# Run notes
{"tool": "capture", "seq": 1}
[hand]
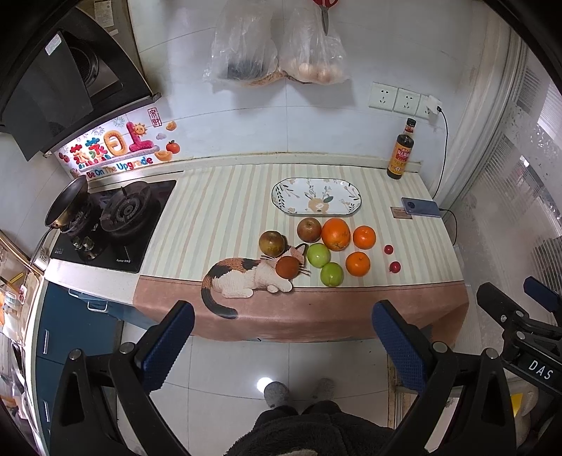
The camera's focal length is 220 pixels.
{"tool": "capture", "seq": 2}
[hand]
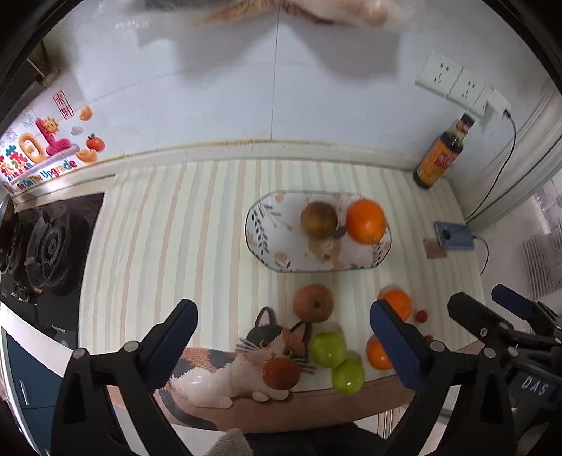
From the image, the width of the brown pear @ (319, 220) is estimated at seven centimetres.
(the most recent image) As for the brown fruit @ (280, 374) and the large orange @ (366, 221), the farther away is the large orange.
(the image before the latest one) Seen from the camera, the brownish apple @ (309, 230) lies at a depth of fifty-four centimetres.
